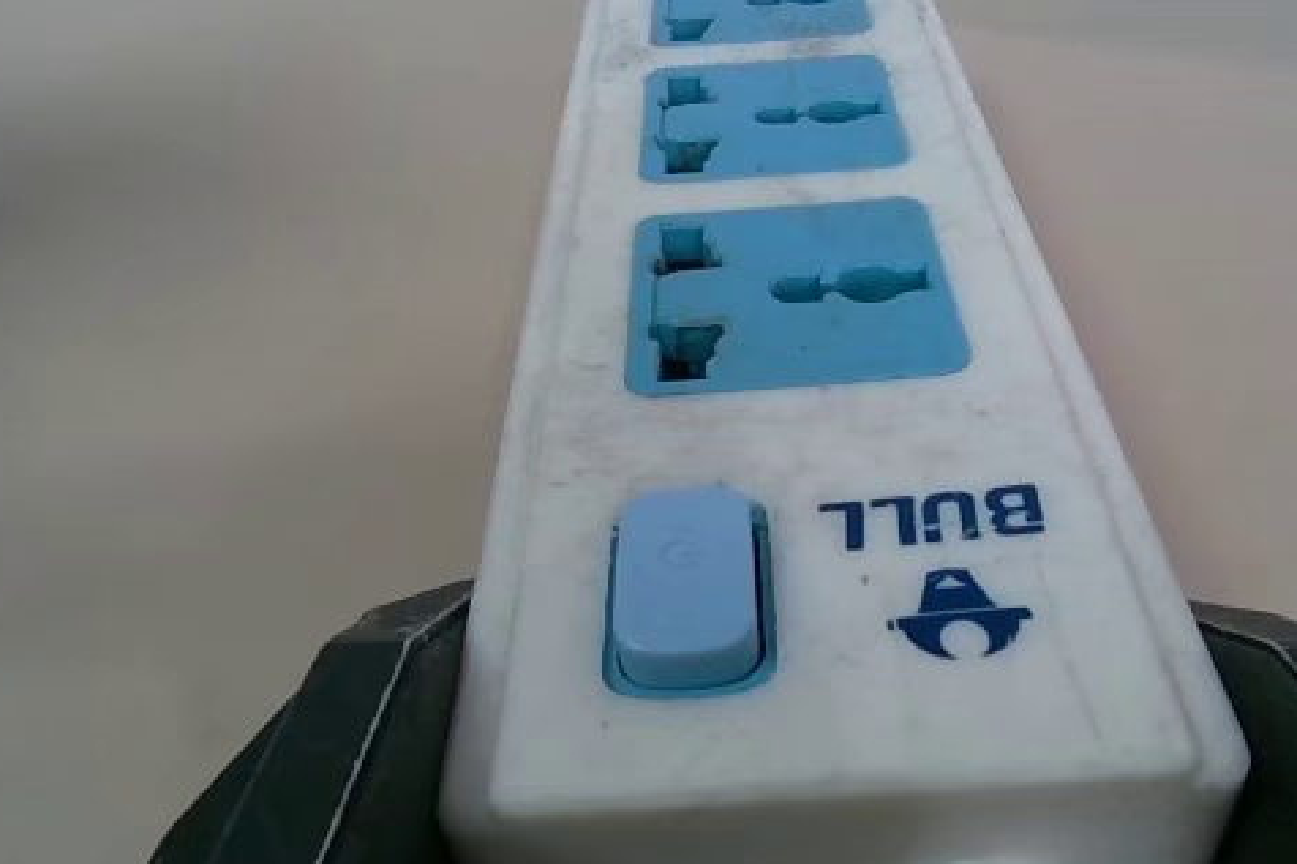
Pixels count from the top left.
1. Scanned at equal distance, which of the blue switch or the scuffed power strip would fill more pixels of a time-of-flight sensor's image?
The scuffed power strip
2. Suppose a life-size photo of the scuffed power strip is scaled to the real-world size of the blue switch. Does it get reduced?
Yes
